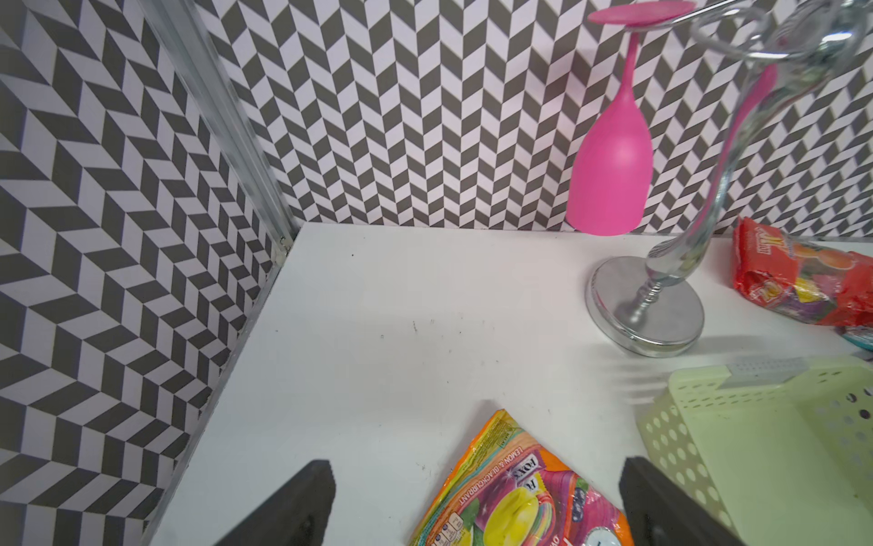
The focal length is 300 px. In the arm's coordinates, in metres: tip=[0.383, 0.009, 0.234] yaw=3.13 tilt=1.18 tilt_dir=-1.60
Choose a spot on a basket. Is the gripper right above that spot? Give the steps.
Basket: pixel (759, 435)
Going straight down, the gripper lands at: (452, 534)
Offset right in the image ≈ 0.326 m
Offset up in the image ≈ 0.083 m
Image right, in the arm's axes = (cos(yaw), sin(yaw)) = (cos(3.13), sin(3.13)) = (-1.000, 0.012)
Image up, in the arm's axes = (-sin(yaw), cos(yaw)) = (-0.012, -1.000)
Move = offset right × image right + offset up × image up = 0.326 × (-1.000, 0.012) + 0.083 × (-0.012, -1.000) = (-0.327, -0.079) m
Target = tip + move = (0.383, 0.009) + (-0.327, -0.079) = (0.056, -0.070) m
Length of the move = √((-0.327)² + (-0.079)²) = 0.336 m
Lined up (within 0.02 m)? 0.336 ≥ 0.02, so no
